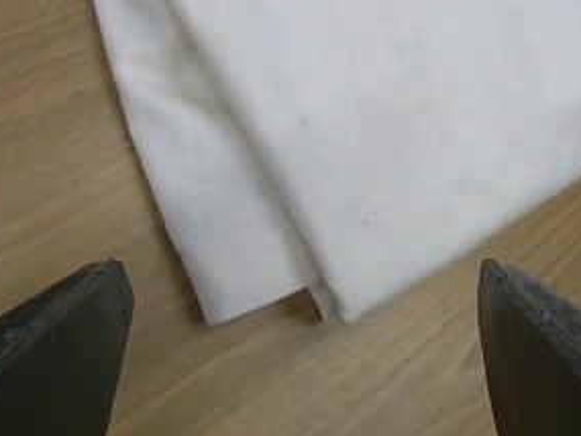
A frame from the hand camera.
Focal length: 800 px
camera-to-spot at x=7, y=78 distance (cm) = 24.1
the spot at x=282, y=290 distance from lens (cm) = 24.2
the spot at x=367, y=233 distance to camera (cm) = 24.6
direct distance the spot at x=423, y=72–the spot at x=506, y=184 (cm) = 4.8
